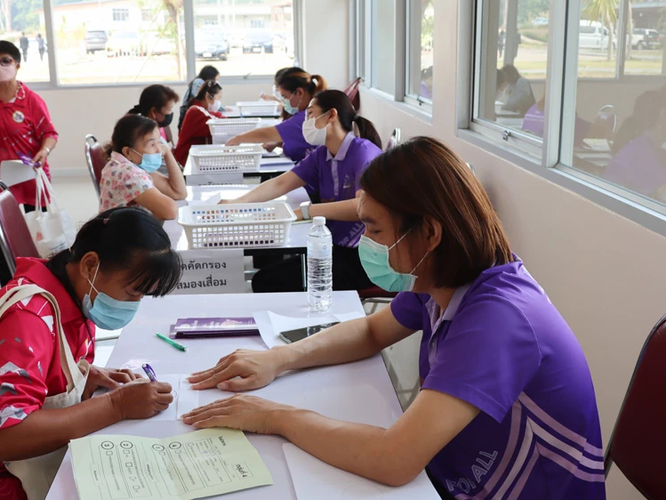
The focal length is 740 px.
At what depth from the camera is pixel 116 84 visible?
8770 millimetres

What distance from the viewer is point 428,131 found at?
4.48 meters

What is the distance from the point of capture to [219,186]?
153 inches

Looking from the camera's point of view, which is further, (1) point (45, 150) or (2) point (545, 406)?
(1) point (45, 150)

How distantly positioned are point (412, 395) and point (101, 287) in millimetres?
1744

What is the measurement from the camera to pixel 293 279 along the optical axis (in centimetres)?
320

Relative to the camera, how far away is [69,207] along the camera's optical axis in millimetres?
6864

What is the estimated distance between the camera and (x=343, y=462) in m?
1.24

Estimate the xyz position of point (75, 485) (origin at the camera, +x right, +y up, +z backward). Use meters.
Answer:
(-0.42, -0.38, -1.20)

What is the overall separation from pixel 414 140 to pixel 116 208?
65 cm

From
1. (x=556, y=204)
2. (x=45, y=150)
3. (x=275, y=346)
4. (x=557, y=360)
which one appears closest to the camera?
(x=557, y=360)

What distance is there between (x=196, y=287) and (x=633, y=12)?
5.57 ft

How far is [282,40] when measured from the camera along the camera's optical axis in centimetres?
909

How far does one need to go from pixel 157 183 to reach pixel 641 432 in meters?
2.63

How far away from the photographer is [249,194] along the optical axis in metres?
3.40

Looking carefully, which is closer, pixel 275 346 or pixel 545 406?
pixel 545 406

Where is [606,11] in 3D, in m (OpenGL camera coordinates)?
(0.88, 0.77, -2.40)

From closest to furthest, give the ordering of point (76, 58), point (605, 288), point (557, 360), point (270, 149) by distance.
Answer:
point (557, 360), point (605, 288), point (270, 149), point (76, 58)

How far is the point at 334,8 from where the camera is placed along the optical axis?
8531mm

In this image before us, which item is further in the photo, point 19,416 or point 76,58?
point 76,58

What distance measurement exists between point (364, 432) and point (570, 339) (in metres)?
0.40

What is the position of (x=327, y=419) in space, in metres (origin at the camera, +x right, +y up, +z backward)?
(-0.01, -0.30, -1.33)

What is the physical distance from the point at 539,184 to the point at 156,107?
93.9 inches
